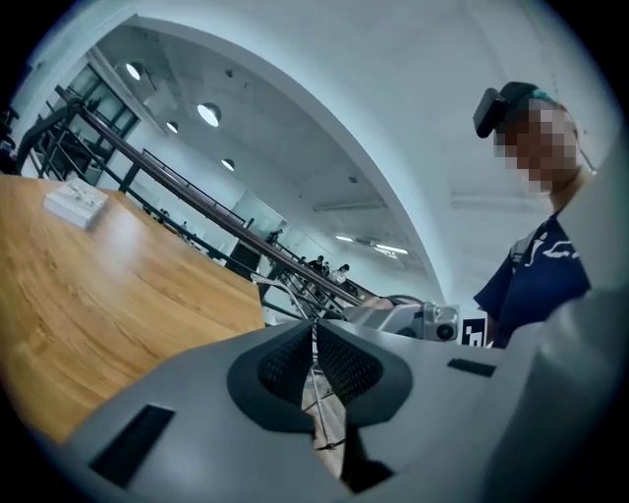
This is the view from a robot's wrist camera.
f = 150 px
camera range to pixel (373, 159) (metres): 1.2
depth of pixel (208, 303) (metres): 0.4
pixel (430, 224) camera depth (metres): 1.9
